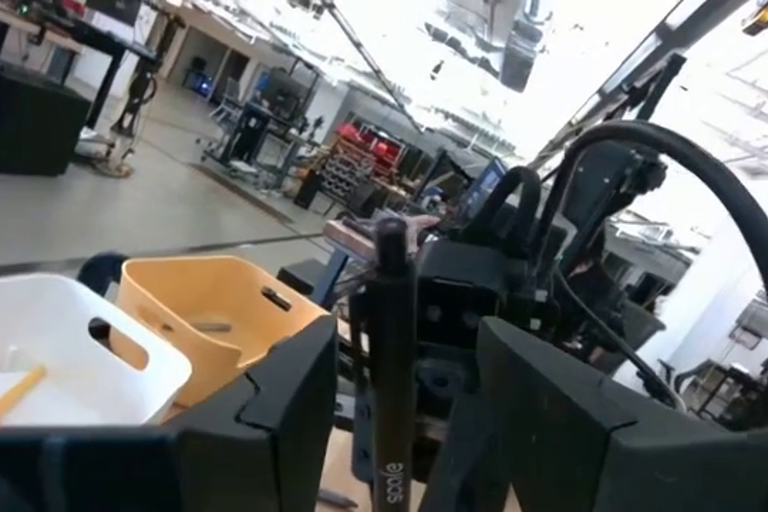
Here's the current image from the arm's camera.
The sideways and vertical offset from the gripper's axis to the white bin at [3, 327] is 28 cm to the left and 10 cm down.
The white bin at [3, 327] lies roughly 35 cm from the fingertips.
